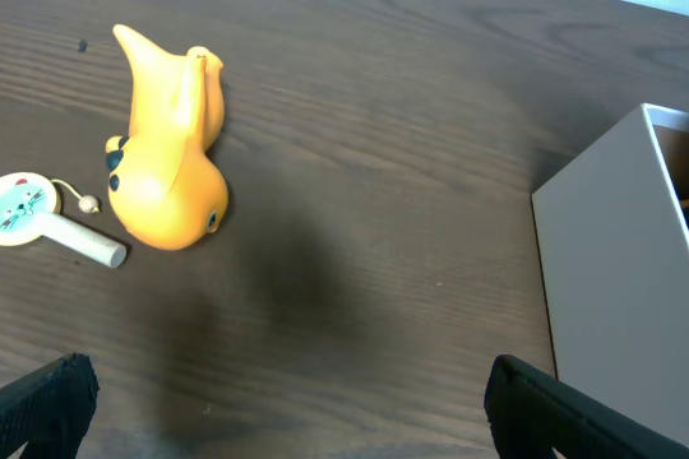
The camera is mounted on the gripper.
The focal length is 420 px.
1. How far is it from the fingertips to the yellow duck toy near [167, 182]?
(A) 31 millimeters (B) 148 millimeters (C) 14 millimeters (D) 68 millimeters
(B)
2. What is the separation between the fingertips and the small round rattle near [17, 204]?
(A) 375 millimeters (B) 238 millimeters (C) 151 millimeters (D) 591 millimeters
(B)
